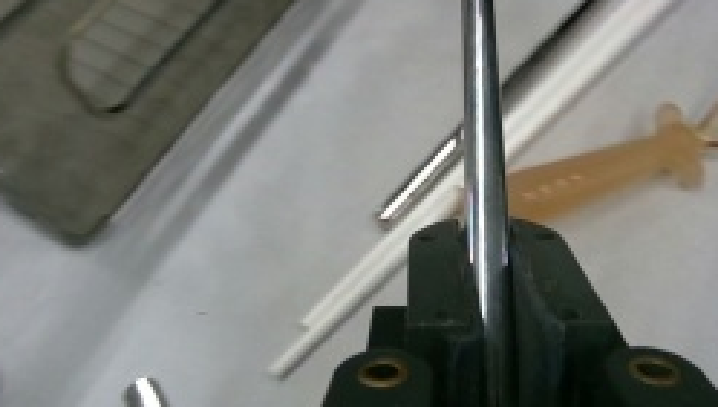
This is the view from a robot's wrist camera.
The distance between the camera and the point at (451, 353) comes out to 7.5 centimeters.
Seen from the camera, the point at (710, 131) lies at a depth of 19.6 centimeters.
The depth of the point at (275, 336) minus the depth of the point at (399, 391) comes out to 12.4 centimeters.
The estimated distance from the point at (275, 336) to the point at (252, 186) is 5.4 centimeters.
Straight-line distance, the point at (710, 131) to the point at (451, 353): 16.6 centimeters.
